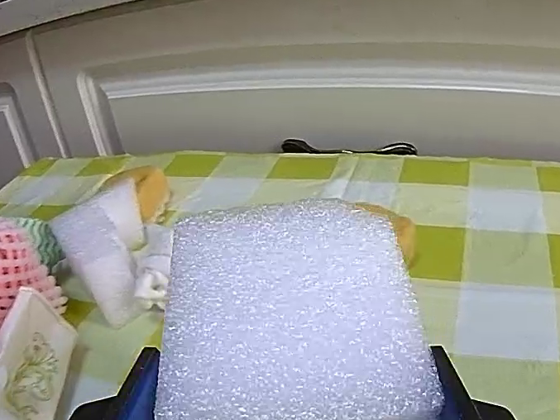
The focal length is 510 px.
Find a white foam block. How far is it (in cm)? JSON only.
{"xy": [296, 383], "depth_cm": 10.6}
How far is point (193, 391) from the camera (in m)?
0.106
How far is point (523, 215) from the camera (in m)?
0.336
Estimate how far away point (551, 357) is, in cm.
23.2
